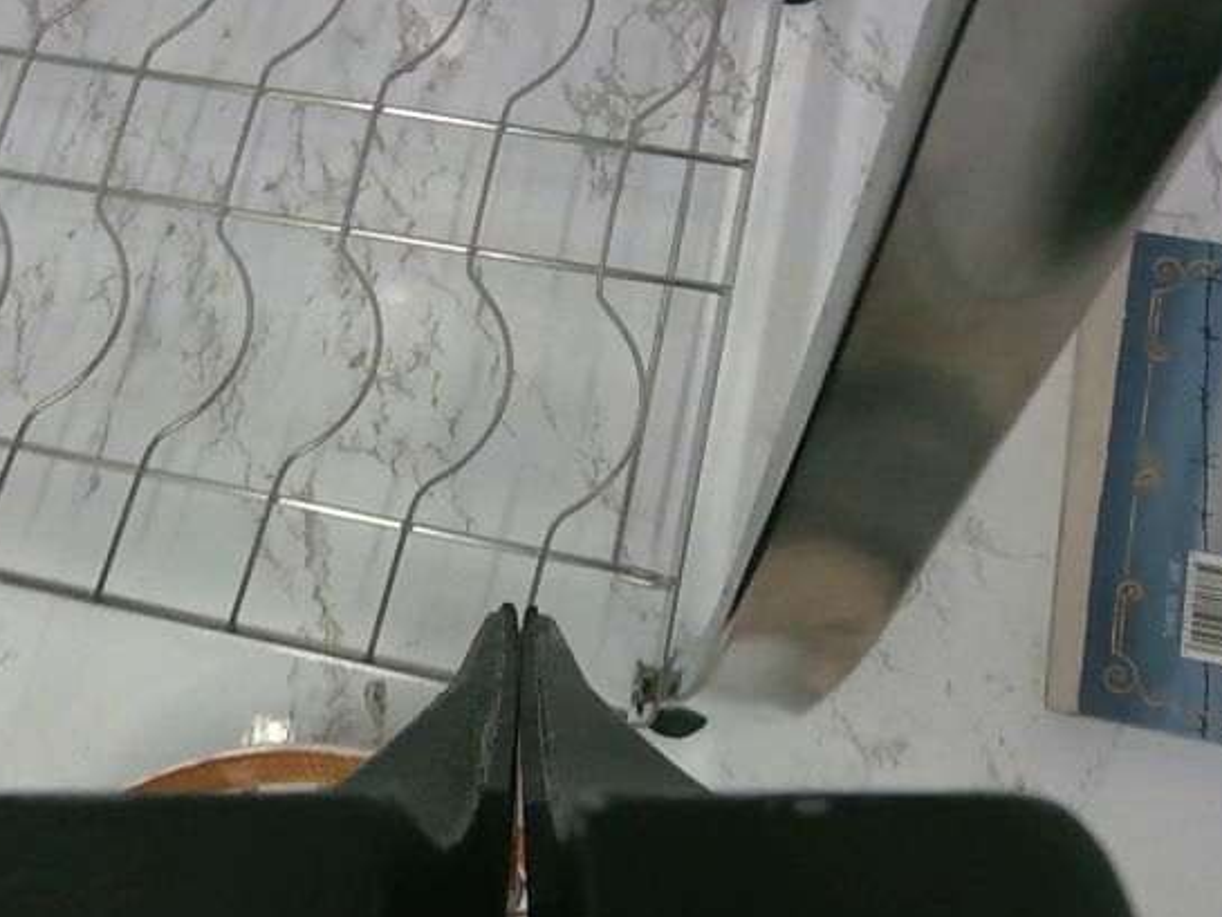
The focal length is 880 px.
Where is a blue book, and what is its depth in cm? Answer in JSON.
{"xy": [1153, 615], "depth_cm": 24.5}
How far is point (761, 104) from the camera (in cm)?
30.5
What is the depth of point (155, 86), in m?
0.323
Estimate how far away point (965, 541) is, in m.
0.270
